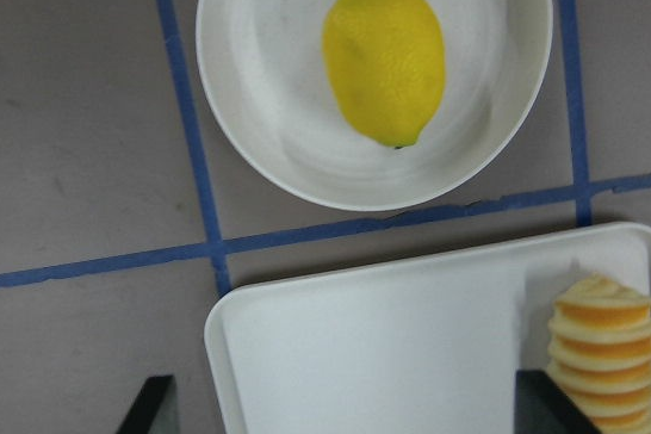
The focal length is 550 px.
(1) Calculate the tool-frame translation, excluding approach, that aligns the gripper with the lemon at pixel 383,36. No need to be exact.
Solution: right: 3 cm / up: 12 cm
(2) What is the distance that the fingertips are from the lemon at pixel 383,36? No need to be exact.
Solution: approx 18 cm
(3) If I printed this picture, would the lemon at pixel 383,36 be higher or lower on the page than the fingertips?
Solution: higher
